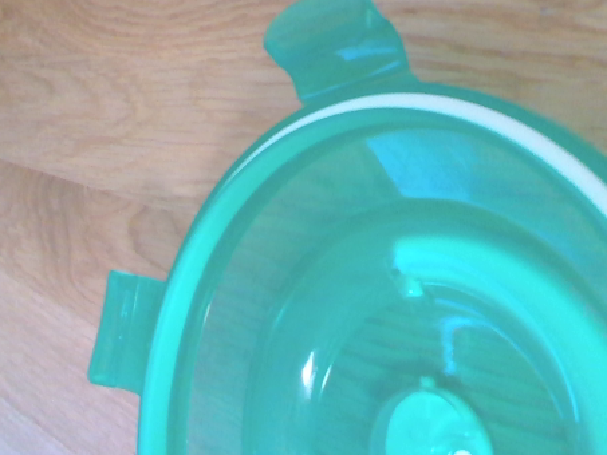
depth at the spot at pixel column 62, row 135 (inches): 12
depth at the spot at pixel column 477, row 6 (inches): 7
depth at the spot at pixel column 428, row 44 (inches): 7
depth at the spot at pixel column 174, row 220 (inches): 10
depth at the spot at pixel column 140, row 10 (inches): 11
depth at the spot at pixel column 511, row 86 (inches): 7
